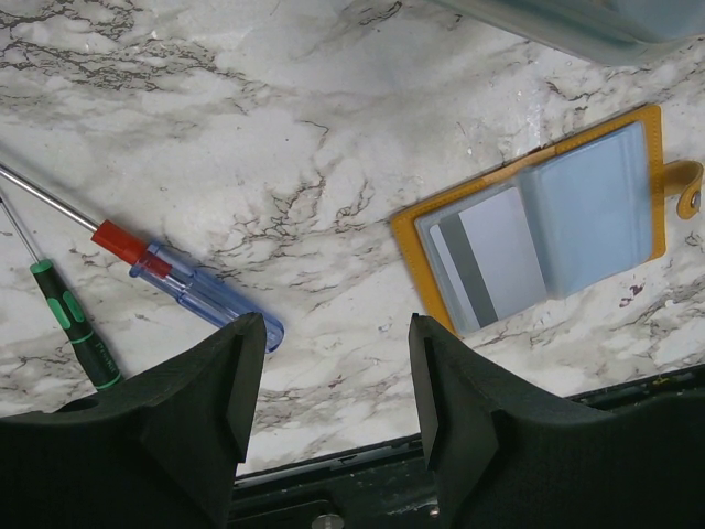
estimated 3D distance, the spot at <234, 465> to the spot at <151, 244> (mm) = 162
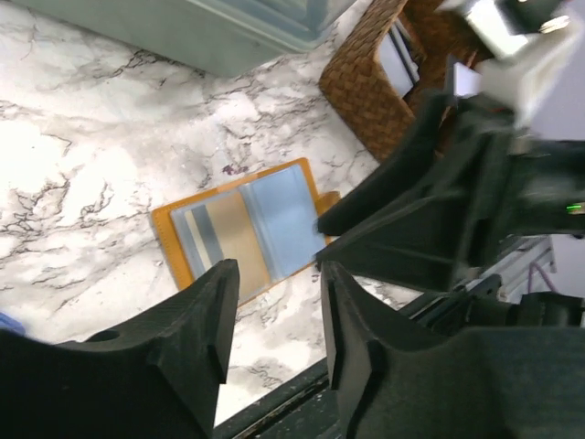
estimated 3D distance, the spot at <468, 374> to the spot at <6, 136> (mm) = 286
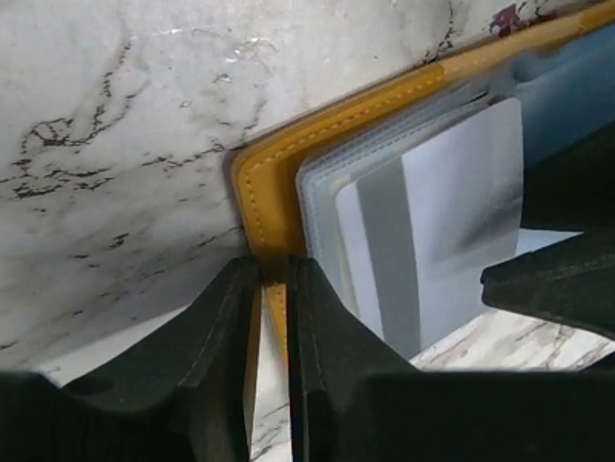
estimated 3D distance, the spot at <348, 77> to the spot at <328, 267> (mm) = 46
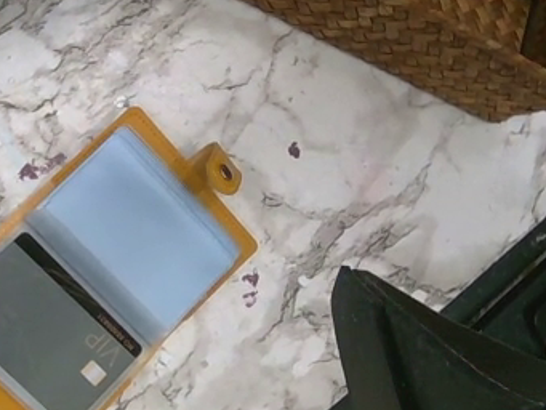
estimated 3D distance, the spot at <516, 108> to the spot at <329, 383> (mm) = 202
